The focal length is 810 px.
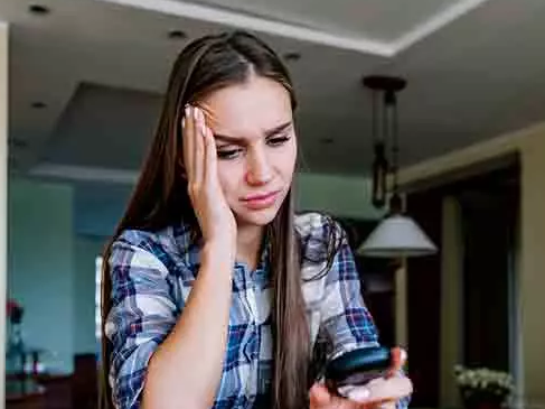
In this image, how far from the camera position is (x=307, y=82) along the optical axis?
12.8 feet

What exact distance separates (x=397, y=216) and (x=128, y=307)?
3.16m

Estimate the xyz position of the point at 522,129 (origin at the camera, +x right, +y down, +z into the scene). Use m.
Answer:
(1.53, -0.46, 4.95)

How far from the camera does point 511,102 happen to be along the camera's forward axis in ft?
14.1

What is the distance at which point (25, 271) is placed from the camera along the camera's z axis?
7075 millimetres

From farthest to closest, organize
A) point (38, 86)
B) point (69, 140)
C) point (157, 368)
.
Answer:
point (69, 140)
point (38, 86)
point (157, 368)

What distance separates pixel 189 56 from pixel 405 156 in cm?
517

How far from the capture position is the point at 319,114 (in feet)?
15.3

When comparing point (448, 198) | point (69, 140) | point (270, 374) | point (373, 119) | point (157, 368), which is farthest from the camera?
point (448, 198)

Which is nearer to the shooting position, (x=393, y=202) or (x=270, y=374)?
(x=270, y=374)

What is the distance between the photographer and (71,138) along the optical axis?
5574 mm

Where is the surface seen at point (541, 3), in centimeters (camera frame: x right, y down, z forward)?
(92, -69, 278)

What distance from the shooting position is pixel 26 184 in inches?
282

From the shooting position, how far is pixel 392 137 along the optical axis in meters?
5.29

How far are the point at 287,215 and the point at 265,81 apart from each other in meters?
0.18

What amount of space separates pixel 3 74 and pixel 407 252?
2.03 meters

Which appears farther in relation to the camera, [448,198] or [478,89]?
[448,198]

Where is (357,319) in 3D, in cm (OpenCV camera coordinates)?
(11, 15, 102)

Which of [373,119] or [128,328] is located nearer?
[128,328]

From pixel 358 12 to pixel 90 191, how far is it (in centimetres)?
523

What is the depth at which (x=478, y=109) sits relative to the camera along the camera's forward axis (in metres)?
4.47

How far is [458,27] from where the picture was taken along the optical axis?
308 cm

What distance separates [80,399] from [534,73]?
3921mm
